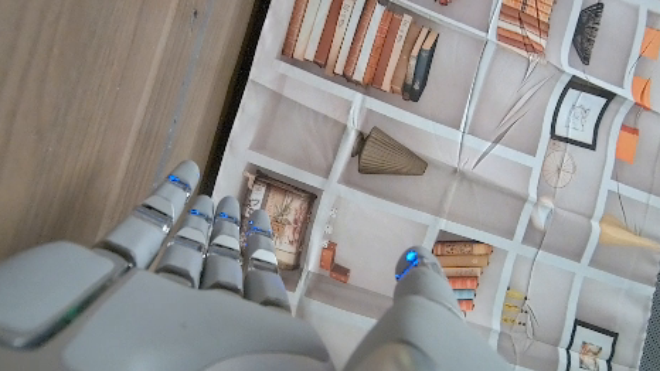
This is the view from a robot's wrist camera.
Prompt: Estimate the distance that separates the spot at (490, 166) and the spot at (468, 125).
a. 80 millimetres b. 174 millimetres
Response: a.

Prompt: How far does the camera sit from the spot at (468, 125)?
a. 912 millimetres b. 616 millimetres
Response: b.

Prompt: how about the spot at (544, 50), is it farther than 2000 millimetres from the camera
a. No b. Yes
Response: a.

Prompt: Say the depth of the spot at (613, 245).
a. 174 millimetres b. 88 millimetres c. 341 millimetres d. 670 millimetres
Response: d.

